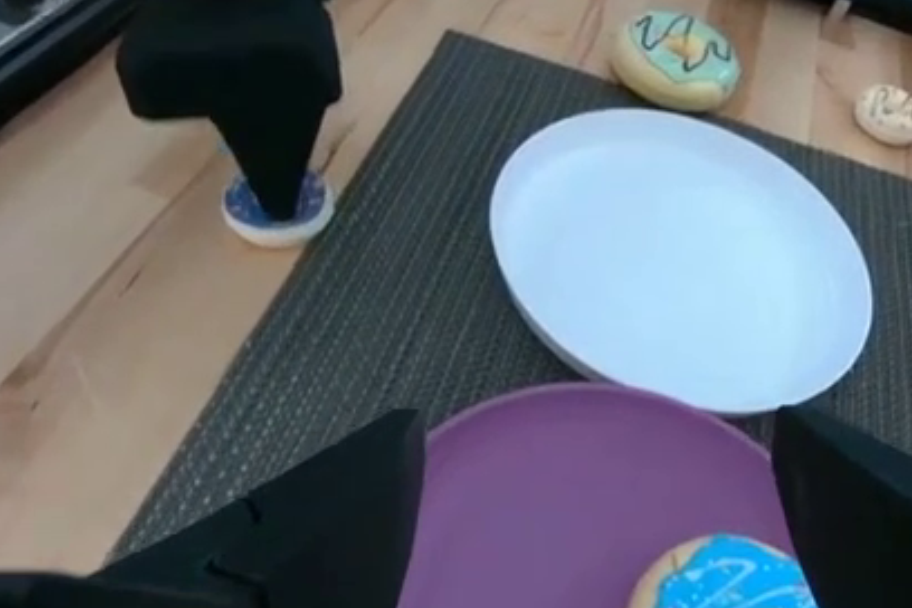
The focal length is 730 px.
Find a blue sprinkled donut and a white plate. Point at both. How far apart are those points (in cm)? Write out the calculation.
Blue sprinkled donut: at (720, 589), depth ~ 24.5 cm
White plate: at (680, 255), depth ~ 38.0 cm
Offset in the image plane ~ 12.5 cm
Depth offset = 38.0 - 24.5 = 13.5 cm
Distance = sqrt(offset in the image plane**2 + depth offset**2) = sqrt(12.5**2 + 13.5**2) = 18.4 cm
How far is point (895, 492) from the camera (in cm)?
7.5
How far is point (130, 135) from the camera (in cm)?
36.0
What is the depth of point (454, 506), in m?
0.27
